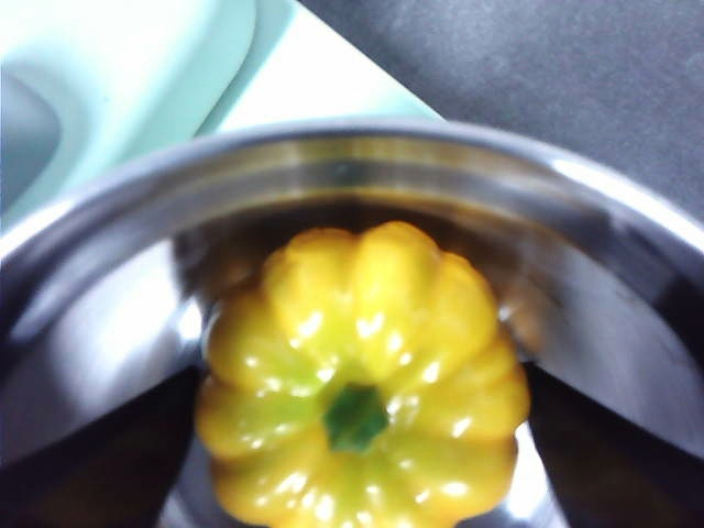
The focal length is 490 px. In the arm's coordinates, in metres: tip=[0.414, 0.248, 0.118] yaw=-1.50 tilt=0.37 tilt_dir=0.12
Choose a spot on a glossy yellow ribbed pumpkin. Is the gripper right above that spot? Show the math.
Glossy yellow ribbed pumpkin: pixel (362, 430)
Going straight down, the gripper lands at: (364, 381)
Gap right in the image ≈ -0.001 m
Gap up in the image ≈ 0.000 m
Image right, in the arm's axes = (cos(yaw), sin(yaw)) = (cos(-1.50), sin(-1.50)) = (0.071, -0.997)
Image up, in the arm's axes = (-sin(yaw), cos(yaw)) = (0.997, 0.071)
Move = gap right × image right + gap up × image up = -0.001 × (0.071, -0.997) + 0.000 × (0.997, 0.071) = (0.000, 0.001) m
Target = tip + move = (0.414, 0.248) + (0.000, 0.001) = (0.414, 0.249) m
Distance to move = √(0.000² + 0.001²) = 0.001 m
Lined up (within 0.02 m)? 0.001 < 0.02, so yes
